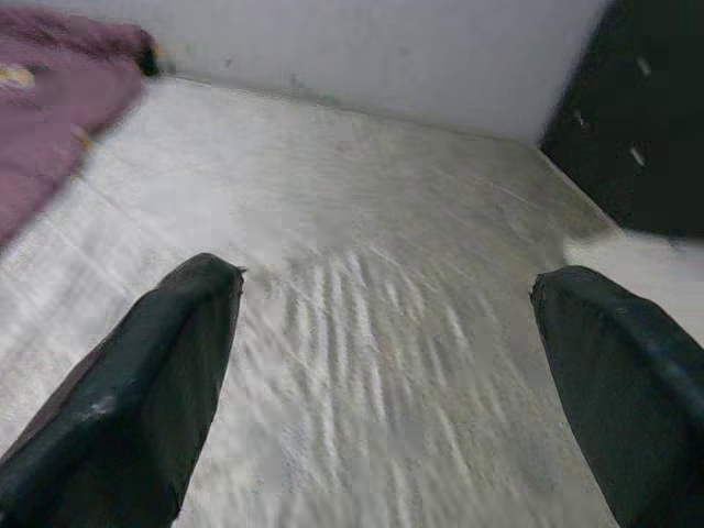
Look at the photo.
How much farther from the camera is the point at (448, 188) than the point at (474, 295)?
(A) 213 mm (B) 326 mm
B
How much farther from the camera is the point at (167, 83) than the point at (553, 333)?
(A) 1112 mm (B) 727 mm
A
How much farther from the camera is the point at (558, 175) than the point at (537, 506)?
(A) 453 mm (B) 858 mm
B
Where along the depth axis is the point at (398, 314), counting from the camera?
(A) 671 mm (B) 1318 mm
A
What distance separates the point at (167, 83) from the point at (558, 175)?
(A) 525 mm (B) 1151 mm (C) 2524 mm (D) 239 mm
B
